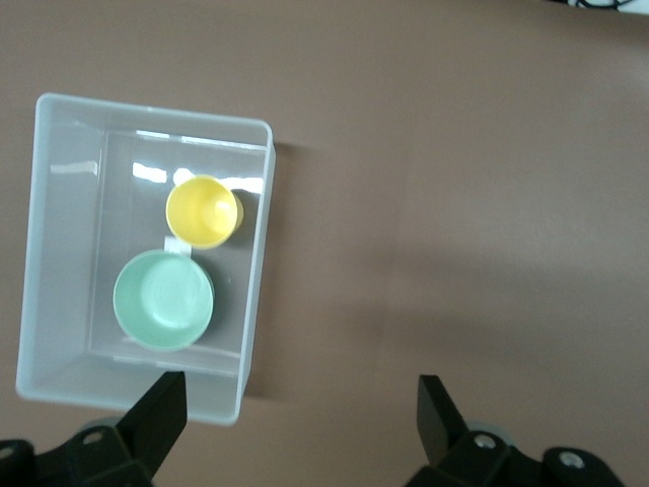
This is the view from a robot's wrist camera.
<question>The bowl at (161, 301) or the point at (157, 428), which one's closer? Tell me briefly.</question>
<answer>That would be the point at (157, 428).</answer>
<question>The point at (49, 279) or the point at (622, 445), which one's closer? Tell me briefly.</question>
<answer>That would be the point at (49, 279).</answer>
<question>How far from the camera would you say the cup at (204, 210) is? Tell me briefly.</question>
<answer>47 cm or so.</answer>
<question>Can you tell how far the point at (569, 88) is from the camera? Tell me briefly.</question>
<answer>Estimated at 49 cm.</answer>
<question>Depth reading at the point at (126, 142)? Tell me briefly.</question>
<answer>49 cm, roughly.</answer>
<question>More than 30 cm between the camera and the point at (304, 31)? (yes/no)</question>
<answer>Yes.</answer>
